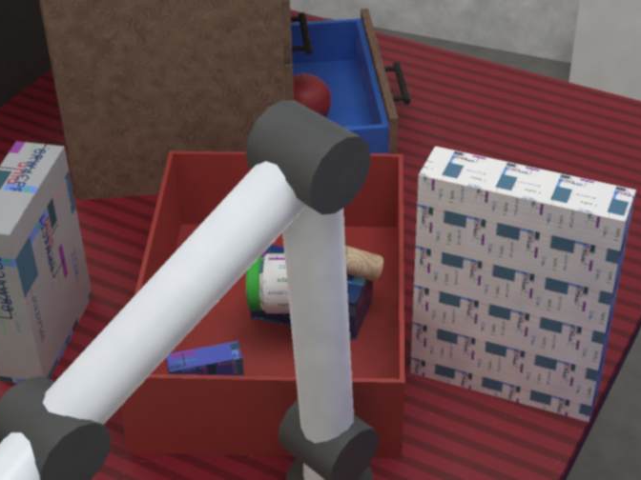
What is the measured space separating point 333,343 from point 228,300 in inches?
17.41

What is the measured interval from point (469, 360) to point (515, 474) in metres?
0.14

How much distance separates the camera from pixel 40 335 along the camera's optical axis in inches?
54.40

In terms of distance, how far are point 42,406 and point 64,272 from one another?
0.46 metres

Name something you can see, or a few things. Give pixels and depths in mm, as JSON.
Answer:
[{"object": "cylinder", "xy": [362, 264], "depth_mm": 1436}, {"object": "box", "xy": [516, 279], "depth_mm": 1270}]

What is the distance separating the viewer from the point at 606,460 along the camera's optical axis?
243.1 cm

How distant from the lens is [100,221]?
165.0cm

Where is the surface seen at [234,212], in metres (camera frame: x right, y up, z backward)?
(-0.069, 0.022, -0.967)

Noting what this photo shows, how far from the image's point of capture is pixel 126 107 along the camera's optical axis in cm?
159.9

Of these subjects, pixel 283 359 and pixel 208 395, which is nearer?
pixel 208 395

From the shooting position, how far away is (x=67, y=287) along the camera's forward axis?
144.7 cm

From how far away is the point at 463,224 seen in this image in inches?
49.30

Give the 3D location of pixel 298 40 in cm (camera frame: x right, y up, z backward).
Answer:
(-3.5, 31.4, -191.0)

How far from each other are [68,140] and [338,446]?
25.93 inches

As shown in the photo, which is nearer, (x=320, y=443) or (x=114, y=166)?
(x=320, y=443)

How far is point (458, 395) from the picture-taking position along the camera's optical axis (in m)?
1.39

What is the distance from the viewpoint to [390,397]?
126.2 centimetres

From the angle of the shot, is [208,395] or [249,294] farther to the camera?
[249,294]
